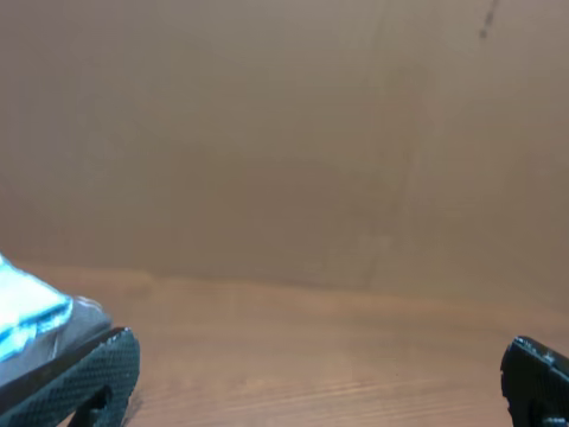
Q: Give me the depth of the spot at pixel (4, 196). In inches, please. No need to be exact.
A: 25 in
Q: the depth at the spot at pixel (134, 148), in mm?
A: 624 mm
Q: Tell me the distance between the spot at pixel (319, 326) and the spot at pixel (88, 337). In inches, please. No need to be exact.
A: 14 in
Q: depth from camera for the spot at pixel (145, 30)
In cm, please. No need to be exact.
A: 56 cm
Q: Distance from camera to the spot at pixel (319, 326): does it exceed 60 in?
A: nope
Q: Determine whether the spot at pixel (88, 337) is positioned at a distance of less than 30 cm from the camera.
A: nope
